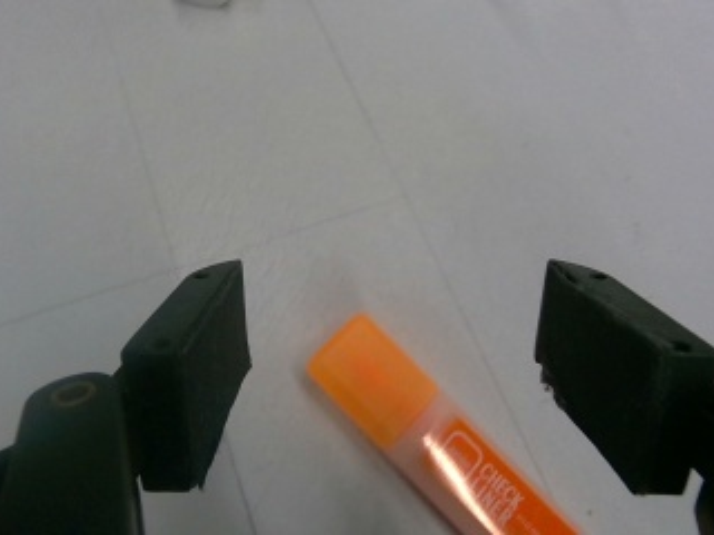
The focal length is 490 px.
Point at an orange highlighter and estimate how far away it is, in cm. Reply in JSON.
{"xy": [393, 402], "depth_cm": 15.0}
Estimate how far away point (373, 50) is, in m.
0.221
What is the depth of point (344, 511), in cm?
15.6
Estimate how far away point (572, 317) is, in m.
0.088
